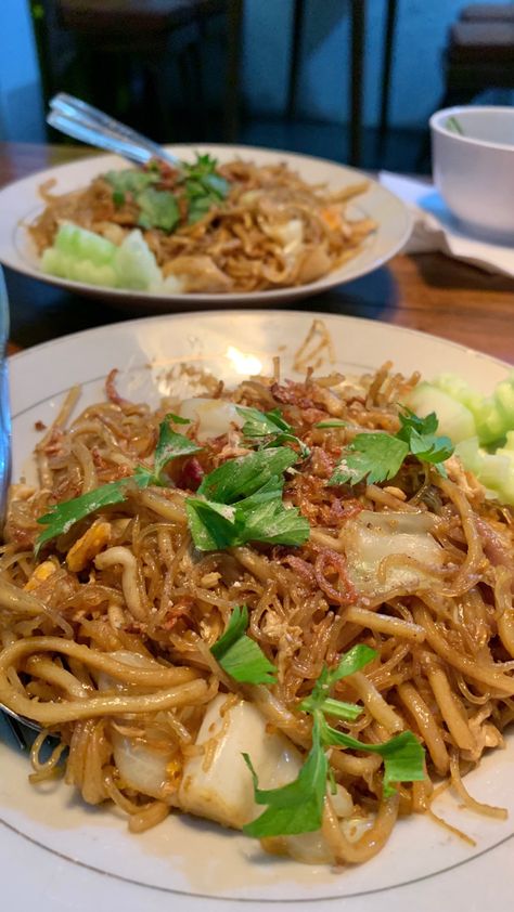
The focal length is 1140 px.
need distance the sliced cucumber near (444, 412) to the parsley garnish near (315, 768)
In cm, please. Round it. Write numbers in words. Seventeen centimetres.
Could you check which is nearer to the camera, the fried noodle dish near (200, 230) or the parsley garnish near (315, 768)? The parsley garnish.
Any idea how far the metal fork near (103, 131) is from the fried noodle dish near (200, 230)? In cm, please. Round it. Write numbers in words. Eleven centimetres.
camera to the sliced cucumber near (444, 412) distance pls
In cm, please. Round it. Write numbers in words. Forty-three centimetres.
Does the camera see the metal fork near (103, 131) at a greater distance than the green herb leaf near (116, 487)? Yes.
what depth is the spot at (311, 421) at
In cm, please. Round it. Write numbers in words. Forty-one centimetres.
